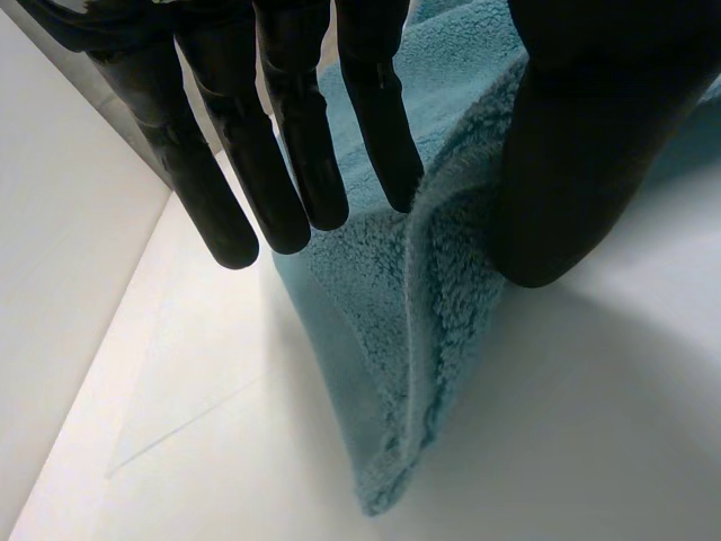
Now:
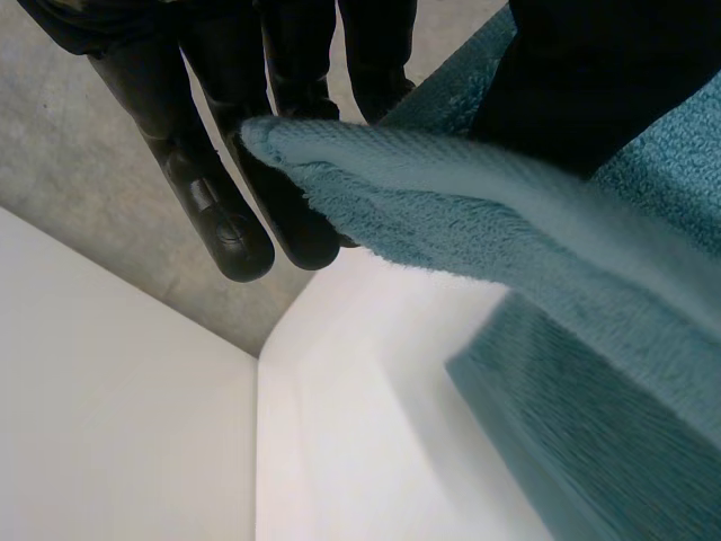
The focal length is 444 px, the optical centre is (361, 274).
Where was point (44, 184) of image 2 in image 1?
out of view
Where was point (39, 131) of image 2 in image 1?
out of view
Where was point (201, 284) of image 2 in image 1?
[123, 141]
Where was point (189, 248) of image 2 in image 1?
[118, 102]
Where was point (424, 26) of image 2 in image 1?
out of view
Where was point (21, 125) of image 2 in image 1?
out of view
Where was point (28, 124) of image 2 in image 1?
out of view
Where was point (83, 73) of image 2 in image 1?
out of view
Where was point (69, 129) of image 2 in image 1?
out of view
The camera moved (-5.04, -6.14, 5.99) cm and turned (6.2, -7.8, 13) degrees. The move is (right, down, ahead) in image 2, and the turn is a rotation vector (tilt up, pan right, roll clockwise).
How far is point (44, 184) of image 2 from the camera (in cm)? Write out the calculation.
Same point in image 1: out of view, so can't triangulate
Depth by eye ≈ 53.3 cm
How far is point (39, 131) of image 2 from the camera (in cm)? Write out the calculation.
Same point in image 1: out of view, so can't triangulate
Depth by eye ≈ 51.6 cm
